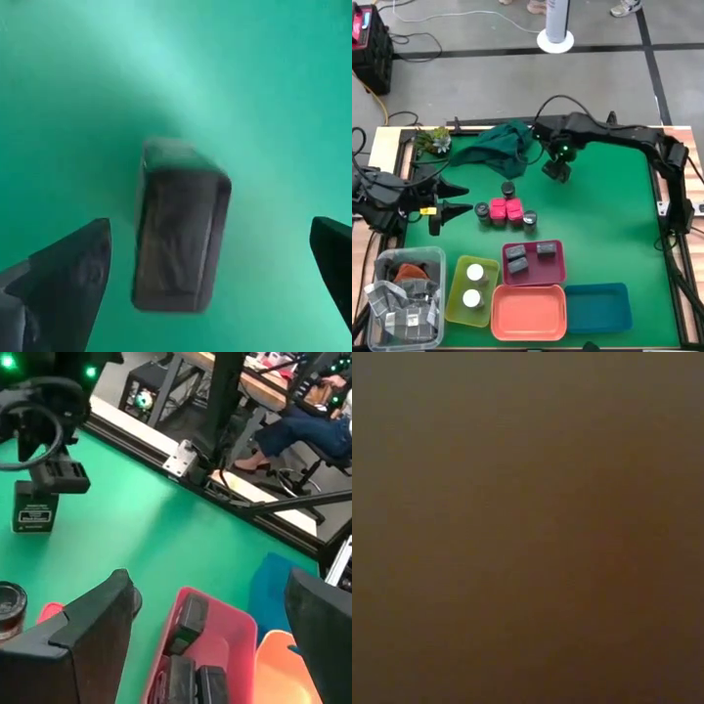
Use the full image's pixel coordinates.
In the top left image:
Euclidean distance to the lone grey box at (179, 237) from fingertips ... 0.5 in
